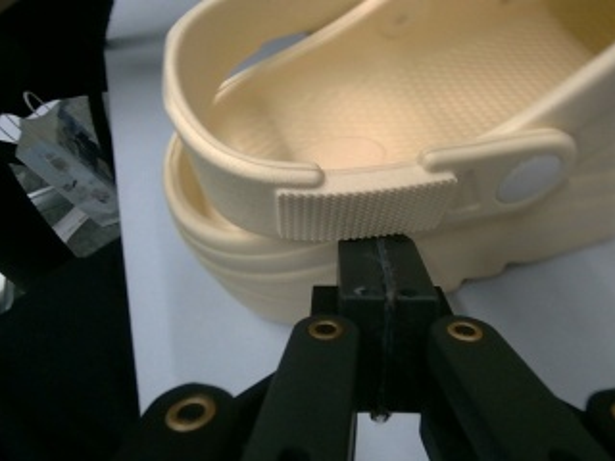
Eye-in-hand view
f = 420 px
<question>The heel strap at <366, 208>: less than 220 mm from camera?</question>
<answer>yes</answer>
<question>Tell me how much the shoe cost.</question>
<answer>I can't tell the shoe's price from the photo.</answer>
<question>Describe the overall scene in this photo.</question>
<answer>A cream-coloured clog-style shoe rests on a pale surface, with the black gripper at its side. To the left, beyond the edge of the surface, there is a dark area with what looks like a printed bag.</answer>
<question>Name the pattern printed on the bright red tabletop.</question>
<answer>The tabletop isn't bright red; it's a plain, pale whitish colour with no visible pattern.</answer>
<question>camera to the surface at <264, 208> longer than camera to the surface at <91, 438>?</question>
<answer>no</answer>
